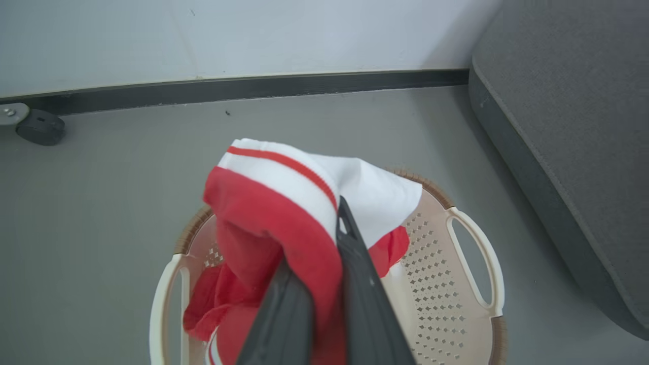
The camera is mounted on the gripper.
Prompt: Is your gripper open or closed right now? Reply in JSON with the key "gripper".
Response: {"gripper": "closed"}

Prompt: Find the distance between the spot at (572, 218) and the camera.
Response: 34.5 cm

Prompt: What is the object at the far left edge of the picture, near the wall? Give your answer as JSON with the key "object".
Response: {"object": "caster wheel"}

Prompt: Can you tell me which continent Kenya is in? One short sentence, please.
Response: Kenya is in Africa.

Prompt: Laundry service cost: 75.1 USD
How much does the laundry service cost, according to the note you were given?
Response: 75.1 USD

Prompt: Tell me how far into the scene the spot at (106, 328) sits, measured from the camera.
Response: 29.8 cm

Prompt: Estimate the distance from the camera to the dark baseboard at (253, 87).
Response: 47.4 cm

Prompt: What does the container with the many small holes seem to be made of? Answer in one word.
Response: Plastic

